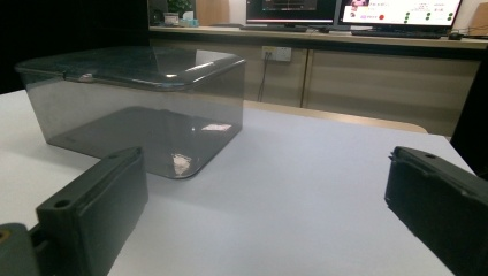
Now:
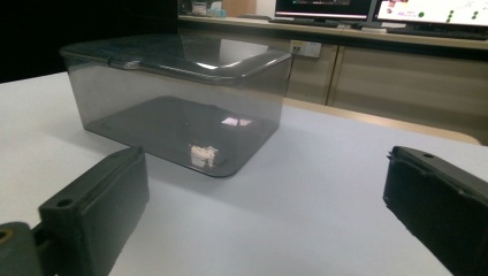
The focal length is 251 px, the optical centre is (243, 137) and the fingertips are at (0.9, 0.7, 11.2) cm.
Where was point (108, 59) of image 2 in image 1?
[64, 72]
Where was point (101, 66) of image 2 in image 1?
[60, 80]
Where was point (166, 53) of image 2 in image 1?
[121, 64]
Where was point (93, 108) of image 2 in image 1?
[55, 122]
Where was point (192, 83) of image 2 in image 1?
[145, 91]
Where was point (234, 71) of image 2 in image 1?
[185, 78]
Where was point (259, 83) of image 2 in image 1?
[213, 87]
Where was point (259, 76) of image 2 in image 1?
[212, 81]
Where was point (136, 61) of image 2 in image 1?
[89, 73]
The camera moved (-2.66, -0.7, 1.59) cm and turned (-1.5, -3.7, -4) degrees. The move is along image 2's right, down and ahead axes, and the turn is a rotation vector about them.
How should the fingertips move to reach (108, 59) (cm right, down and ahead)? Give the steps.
In image 1: (64, 72)
Lens distortion: small
Corrected for the turn = (64, 72) rotated by (1.5, 3.7, 4) degrees = (91, 56)
Parallax in x = 91 - 108 = -17 px
Pixels from centre = 91 - 243 = -152 px
Depth = (focal length * move right - pixels from centre * move ahead) / parallax = (251 * (-2.66) - (-152) * 1.59) / (-17) = (-667.66 - (-241.68)) / (-17) = -425.98 / (-17) = 25.1 cm
Right of the camera = (x - centre x) * depth / focal length = (108 - 243) * 25.1 / 251 = -13.5 cm
Down from the camera = (y - centre y) * depth / focal length = (59 - 137) * 25.1 / 251 = -7.8 cm
From the fingertips = (right, down, depth) - fingertips = (-13.5, -7.8, 25.1) - (0.9, 0.7, 11.2) = (-14.4, -8.5, 13.9) cm
Between the fingers? no
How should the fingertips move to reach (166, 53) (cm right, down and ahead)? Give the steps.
In image 1: (121, 64)
Lens distortion: small
Corrected for the turn = (121, 64) rotated by (1.5, 3.7, 4) degrees = (145, 51)
Parallax in x = 145 - 166 = -21 px
Pixels from centre = 145 - 243 = -98 px
Depth = (focal length * move right - pixels from centre * move ahead) / parallax = (251 * (-2.66) - (-98) * 1.59) / (-21) = (-667.66 - (-155.82)) / (-21) = -511.84 / (-21) = 24.4 cm
Right of the camera = (x - centre x) * depth / focal length = (166 - 243) * 24.4 / 251 = -7.5 cm
Down from the camera = (y - centre y) * depth / focal length = (53 - 137) * 24.4 / 251 = -8.2 cm
From the fingertips = (right, down, depth) - fingertips = (-7.5, -8.2, 24.4) - (0.9, 0.7, 11.2) = (-8.4, -8.9, 13.2) cm
Between the fingers? no
